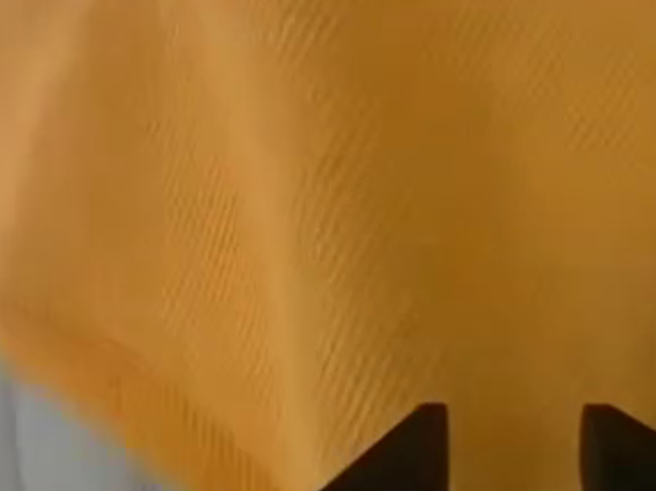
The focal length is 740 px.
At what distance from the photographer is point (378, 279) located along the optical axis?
13.1cm

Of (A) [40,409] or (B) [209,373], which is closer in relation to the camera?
(B) [209,373]

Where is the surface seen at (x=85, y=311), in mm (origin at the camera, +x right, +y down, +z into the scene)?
(-52, 15, 173)

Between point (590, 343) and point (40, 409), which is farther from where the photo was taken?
point (40, 409)

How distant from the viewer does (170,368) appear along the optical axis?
0.162 metres

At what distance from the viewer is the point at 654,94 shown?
0.366ft

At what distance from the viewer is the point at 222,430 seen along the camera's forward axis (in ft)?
0.506

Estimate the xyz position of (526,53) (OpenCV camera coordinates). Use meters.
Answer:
(0.033, -0.032, 0.123)

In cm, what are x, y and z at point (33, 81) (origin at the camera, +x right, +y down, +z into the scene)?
(-6.2, -3.5, 17.8)

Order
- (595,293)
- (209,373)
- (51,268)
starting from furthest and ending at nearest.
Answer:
(51,268) > (209,373) > (595,293)

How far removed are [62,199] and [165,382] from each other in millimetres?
46

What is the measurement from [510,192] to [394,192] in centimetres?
2.0

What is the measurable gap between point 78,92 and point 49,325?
0.051 m

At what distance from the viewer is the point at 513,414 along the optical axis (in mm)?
121

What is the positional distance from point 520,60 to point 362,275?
45 millimetres

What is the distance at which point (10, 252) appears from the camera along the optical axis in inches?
7.14

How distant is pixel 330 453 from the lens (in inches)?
5.31

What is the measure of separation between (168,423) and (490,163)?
8.7cm

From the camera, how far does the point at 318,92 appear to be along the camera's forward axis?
0.137 m

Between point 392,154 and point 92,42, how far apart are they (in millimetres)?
75

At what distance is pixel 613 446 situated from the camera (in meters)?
0.083

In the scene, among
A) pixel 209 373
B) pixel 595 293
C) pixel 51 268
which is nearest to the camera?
pixel 595 293
